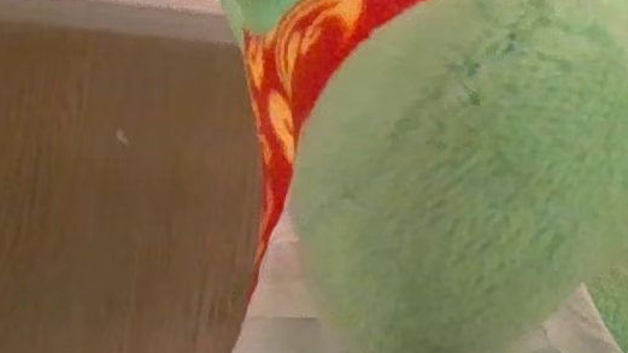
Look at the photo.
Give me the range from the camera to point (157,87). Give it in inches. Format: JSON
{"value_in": 30.4}
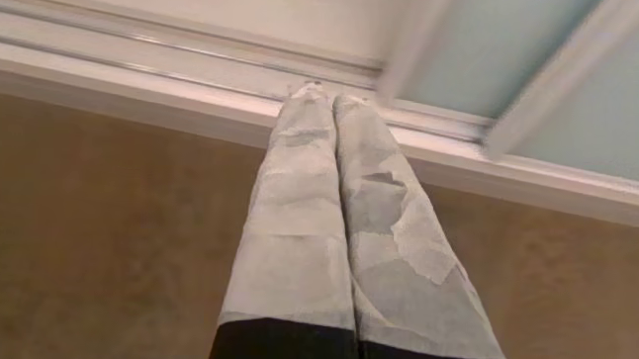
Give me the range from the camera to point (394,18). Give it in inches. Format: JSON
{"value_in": 31.3}
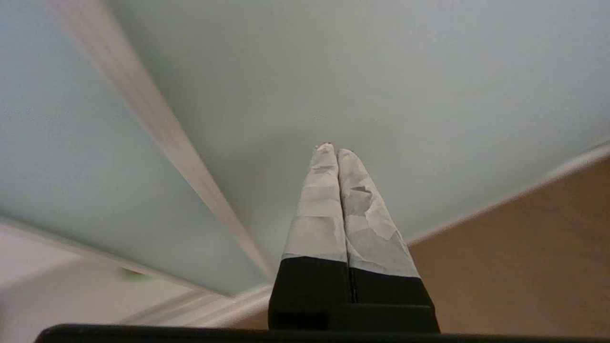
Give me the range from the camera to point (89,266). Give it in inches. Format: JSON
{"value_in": 31.7}
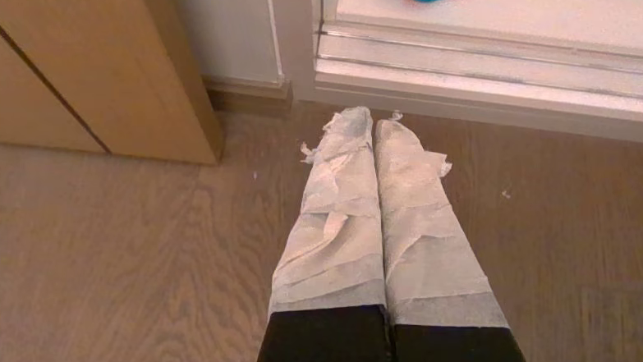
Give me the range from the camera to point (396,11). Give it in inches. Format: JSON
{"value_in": 30.5}
